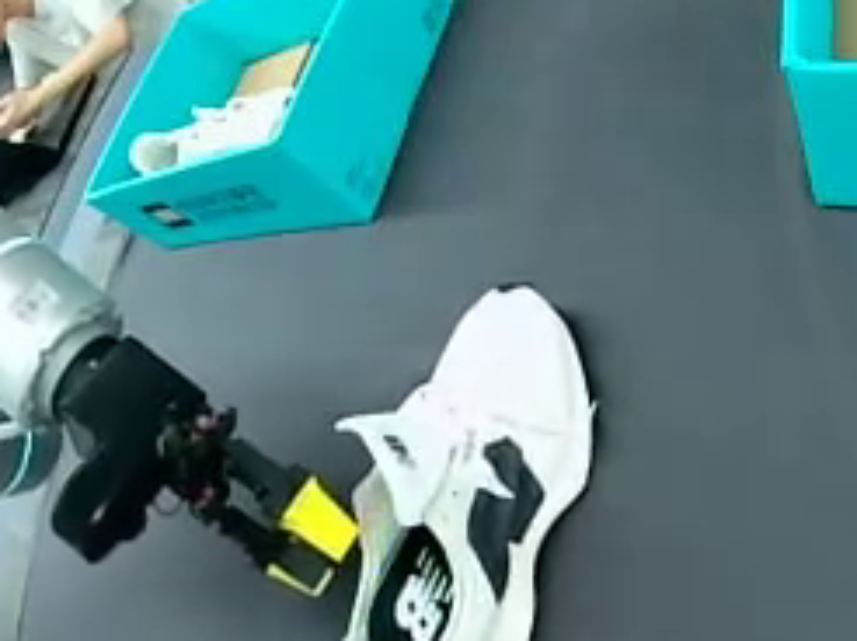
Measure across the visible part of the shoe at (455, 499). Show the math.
Actual size ~ 14.2 cm
Edges: (357, 499), (576, 499)
Size in pixels = 576 - 357 = 219 px
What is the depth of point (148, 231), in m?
0.772
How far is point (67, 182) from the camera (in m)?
1.151
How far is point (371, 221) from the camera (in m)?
0.659
